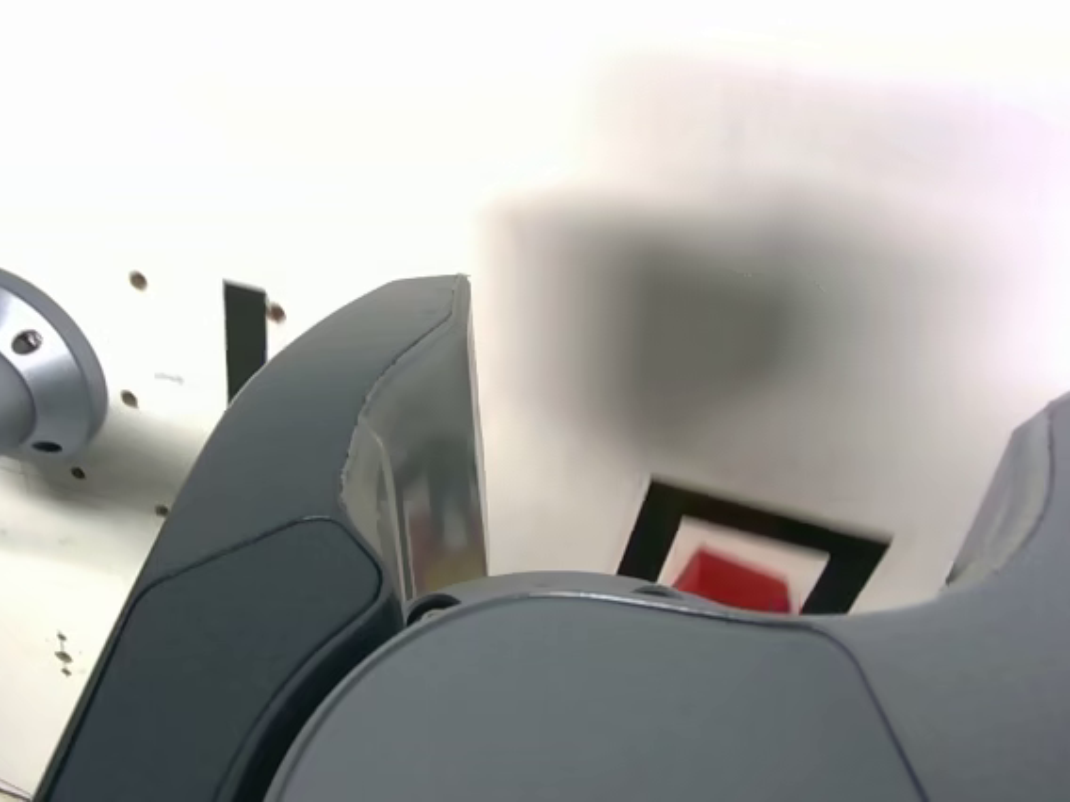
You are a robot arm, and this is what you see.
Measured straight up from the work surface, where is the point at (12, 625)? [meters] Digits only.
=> 0.000
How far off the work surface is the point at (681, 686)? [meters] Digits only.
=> 0.215
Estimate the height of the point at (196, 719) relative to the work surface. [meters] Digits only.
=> 0.221
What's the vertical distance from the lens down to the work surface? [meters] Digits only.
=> 0.252
